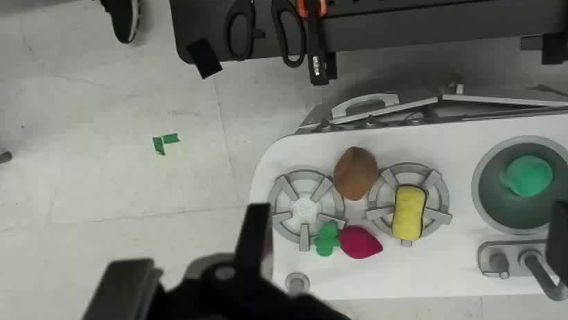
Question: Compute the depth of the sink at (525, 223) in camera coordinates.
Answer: Along the camera's viewing axis, the sink at (525, 223) is 0.789 metres out.

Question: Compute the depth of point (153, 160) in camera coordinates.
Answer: Along the camera's viewing axis, point (153, 160) is 1.405 metres out.

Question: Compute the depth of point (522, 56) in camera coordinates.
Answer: Along the camera's viewing axis, point (522, 56) is 1.157 metres out.

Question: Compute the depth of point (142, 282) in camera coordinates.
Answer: Along the camera's viewing axis, point (142, 282) is 0.108 metres out.

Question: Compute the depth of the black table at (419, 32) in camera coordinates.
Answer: Along the camera's viewing axis, the black table at (419, 32) is 0.665 metres out.

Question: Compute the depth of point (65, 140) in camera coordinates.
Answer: Along the camera's viewing axis, point (65, 140) is 1.439 metres out.

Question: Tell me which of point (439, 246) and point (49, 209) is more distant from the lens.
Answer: Between point (439, 246) and point (49, 209), the greater distance from the camera belongs to point (49, 209).

